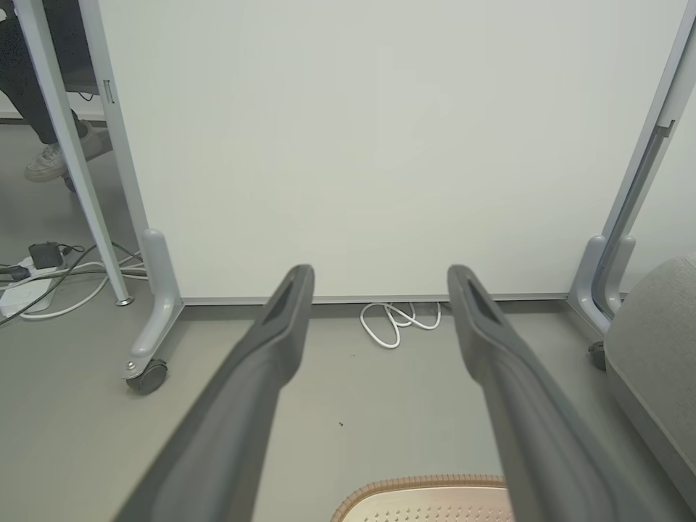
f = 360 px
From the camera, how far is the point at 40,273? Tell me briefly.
It's 987 millimetres away.
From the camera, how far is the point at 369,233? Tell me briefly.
It's 729 millimetres away.
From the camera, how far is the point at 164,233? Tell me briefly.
It's 731 millimetres away.
